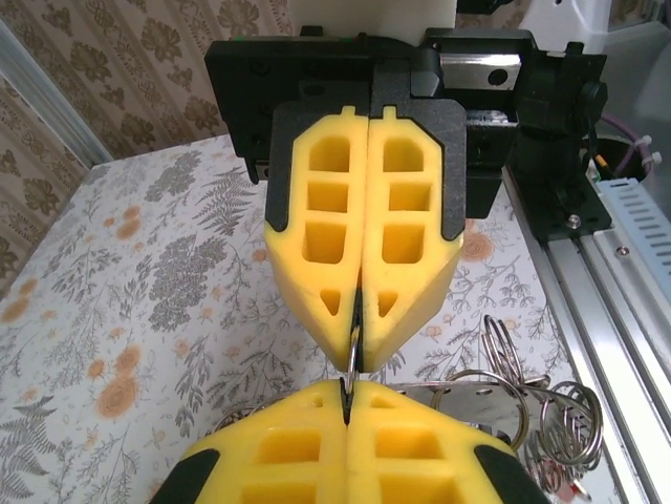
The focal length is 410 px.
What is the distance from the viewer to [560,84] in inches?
13.61

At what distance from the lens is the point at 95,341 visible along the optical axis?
0.480 metres

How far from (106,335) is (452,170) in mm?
500

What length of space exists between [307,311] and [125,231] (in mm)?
607

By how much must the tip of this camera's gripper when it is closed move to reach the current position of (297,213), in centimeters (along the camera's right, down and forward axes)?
(-1.2, -4.4, 1.0)

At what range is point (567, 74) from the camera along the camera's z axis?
0.340 meters

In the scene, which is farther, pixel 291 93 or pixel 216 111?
pixel 216 111

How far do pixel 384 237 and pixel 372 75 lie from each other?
54 mm

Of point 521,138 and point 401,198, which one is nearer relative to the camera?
point 401,198

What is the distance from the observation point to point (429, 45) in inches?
5.06

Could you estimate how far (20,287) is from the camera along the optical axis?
0.592 meters

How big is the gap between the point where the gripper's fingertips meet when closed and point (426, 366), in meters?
0.280

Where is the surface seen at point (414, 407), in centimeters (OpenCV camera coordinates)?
(1.4, 2.9, 7.7)

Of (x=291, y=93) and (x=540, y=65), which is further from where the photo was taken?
(x=540, y=65)

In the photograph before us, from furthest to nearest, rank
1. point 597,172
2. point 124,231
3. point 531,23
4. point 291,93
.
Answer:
1. point 124,231
2. point 597,172
3. point 531,23
4. point 291,93

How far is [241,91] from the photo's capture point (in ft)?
0.427

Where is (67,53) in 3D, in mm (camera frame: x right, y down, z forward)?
(-464, -340, 690)

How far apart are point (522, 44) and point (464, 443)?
11.5 centimetres

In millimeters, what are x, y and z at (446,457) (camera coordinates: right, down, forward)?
(16, 31, 62)

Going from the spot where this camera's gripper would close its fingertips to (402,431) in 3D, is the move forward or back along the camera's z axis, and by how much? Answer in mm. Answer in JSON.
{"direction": "back", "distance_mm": 22}

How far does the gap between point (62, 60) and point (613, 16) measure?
35.02 inches

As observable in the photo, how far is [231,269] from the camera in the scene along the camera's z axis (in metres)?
0.501

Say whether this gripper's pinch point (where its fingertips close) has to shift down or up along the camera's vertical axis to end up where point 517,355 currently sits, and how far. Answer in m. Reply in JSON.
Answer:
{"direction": "down", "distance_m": 0.052}

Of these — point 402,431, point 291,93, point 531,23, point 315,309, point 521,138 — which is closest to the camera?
point 402,431

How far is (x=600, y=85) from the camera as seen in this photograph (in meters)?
0.349

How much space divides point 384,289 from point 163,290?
473mm

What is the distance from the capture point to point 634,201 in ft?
1.350
